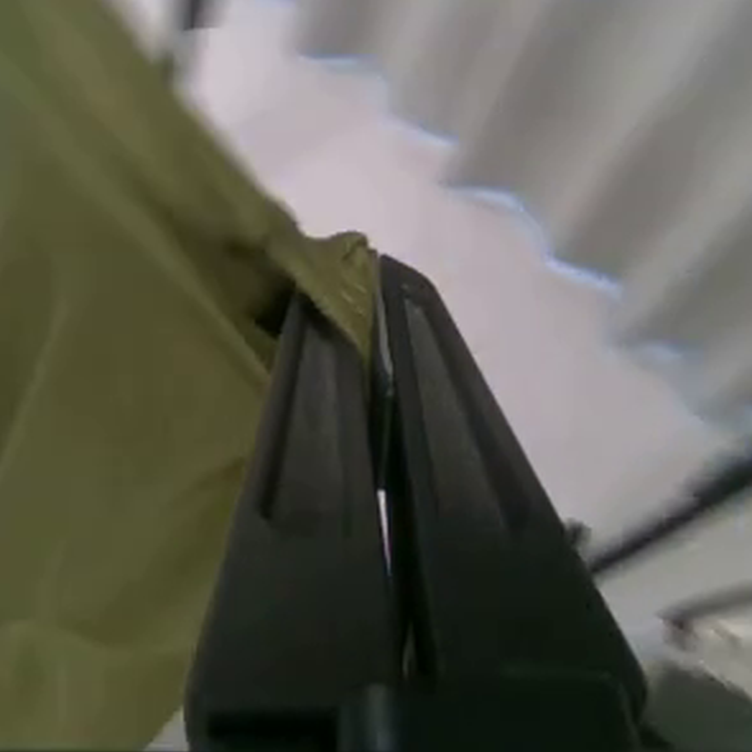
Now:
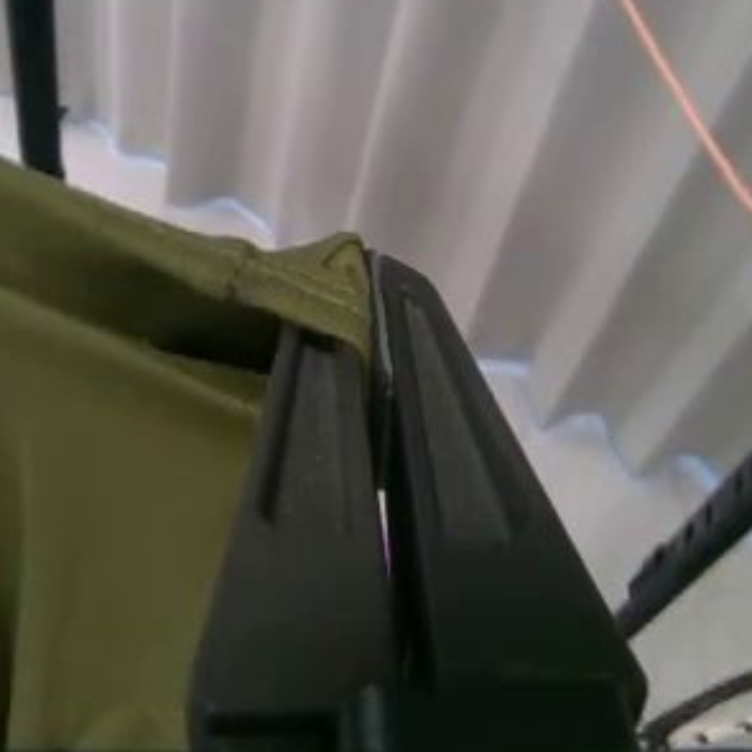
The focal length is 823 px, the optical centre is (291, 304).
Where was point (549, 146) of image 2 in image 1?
[702, 57]
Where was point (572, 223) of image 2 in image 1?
[704, 143]
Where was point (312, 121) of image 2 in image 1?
out of view
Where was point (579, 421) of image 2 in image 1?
[654, 349]
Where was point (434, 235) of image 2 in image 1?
[556, 132]
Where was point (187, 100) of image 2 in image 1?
out of view
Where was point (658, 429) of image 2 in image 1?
[736, 368]
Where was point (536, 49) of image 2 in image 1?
out of view
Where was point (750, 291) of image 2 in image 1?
out of view
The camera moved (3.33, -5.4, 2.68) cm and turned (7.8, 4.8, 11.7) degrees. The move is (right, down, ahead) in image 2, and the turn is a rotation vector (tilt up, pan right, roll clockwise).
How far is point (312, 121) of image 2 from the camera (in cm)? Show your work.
Match in image 1: out of view, so can't triangulate
Depth by eye: about 143.2 cm
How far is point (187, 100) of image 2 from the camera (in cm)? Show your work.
Match in image 1: out of view, so can't triangulate
Depth by eye: about 153.7 cm
